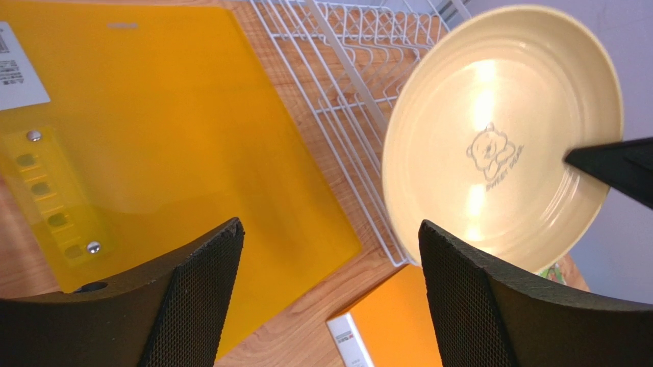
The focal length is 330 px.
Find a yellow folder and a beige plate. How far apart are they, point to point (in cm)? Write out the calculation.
Yellow folder: at (153, 130), depth ≈ 27.6 cm
Beige plate: at (498, 137), depth ≈ 25.6 cm
Offset in the image plane ≈ 27.9 cm
Depth offset = 27.6 - 25.6 = 2.0 cm
Straight-line distance = sqrt(offset in the image plane^2 + depth offset^2) = sqrt(27.9^2 + 2.0^2) = 28.0 cm
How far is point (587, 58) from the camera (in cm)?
23.3
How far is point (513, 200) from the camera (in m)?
0.270
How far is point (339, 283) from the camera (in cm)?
33.2
